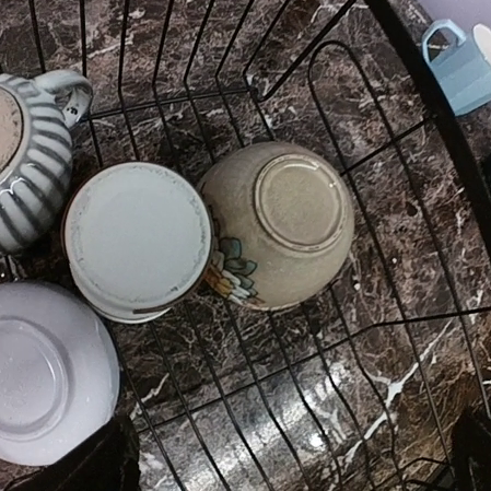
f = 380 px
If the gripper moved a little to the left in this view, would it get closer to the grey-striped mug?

yes

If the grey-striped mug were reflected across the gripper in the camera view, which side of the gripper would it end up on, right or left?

right

